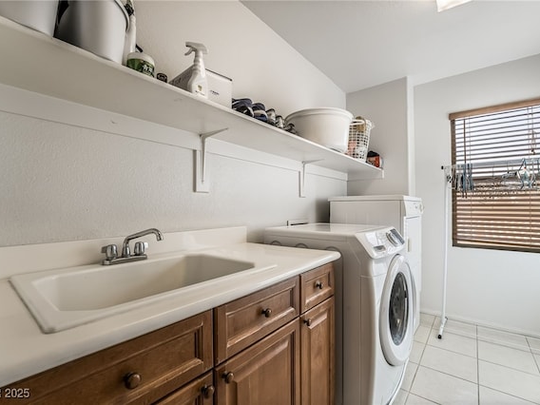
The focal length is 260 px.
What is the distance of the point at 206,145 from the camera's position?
1.40 m

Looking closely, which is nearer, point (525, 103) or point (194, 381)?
point (194, 381)

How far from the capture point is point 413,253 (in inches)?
86.7

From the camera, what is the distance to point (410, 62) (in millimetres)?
2255

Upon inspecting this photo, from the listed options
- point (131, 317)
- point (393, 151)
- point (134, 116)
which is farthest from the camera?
point (393, 151)

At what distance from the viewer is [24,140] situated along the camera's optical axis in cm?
90

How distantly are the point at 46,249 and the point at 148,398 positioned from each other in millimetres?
674

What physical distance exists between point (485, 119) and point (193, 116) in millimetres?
2905

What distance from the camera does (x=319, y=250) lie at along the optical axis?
1.36m

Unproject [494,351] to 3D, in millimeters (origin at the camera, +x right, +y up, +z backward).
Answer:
(1869, -1234, -2044)

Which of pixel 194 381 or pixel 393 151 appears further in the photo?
pixel 393 151

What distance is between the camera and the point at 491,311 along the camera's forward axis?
2414 millimetres

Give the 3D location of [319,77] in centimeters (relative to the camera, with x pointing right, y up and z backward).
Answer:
(49, 122, -248)

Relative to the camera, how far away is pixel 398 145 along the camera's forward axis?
2.49 metres

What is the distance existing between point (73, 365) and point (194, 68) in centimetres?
97

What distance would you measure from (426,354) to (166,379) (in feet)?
7.35

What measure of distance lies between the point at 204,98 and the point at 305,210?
4.63 feet

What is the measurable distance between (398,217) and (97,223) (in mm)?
1937

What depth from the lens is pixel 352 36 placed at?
1.96m

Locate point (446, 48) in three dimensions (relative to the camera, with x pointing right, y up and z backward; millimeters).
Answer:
(1476, 1289, -2072)

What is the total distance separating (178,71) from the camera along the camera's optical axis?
52.6 inches

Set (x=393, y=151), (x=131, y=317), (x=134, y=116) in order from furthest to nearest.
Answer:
(x=393, y=151)
(x=134, y=116)
(x=131, y=317)

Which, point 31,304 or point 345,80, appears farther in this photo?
point 345,80
